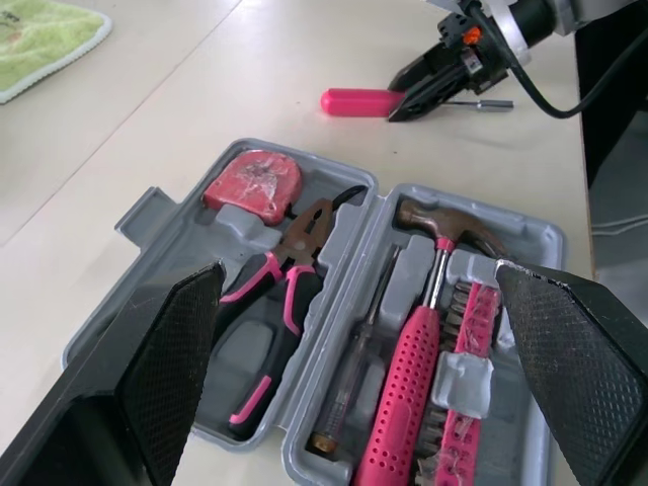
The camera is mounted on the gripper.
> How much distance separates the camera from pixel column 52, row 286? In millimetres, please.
261 mm
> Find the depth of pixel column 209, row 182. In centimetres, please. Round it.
29 cm
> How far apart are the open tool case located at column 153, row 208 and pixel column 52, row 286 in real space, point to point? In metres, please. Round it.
0.09 m
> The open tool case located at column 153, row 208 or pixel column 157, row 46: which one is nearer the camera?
The open tool case located at column 153, row 208
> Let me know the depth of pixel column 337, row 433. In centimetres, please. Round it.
20 cm
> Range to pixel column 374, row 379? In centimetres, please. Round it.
21 cm
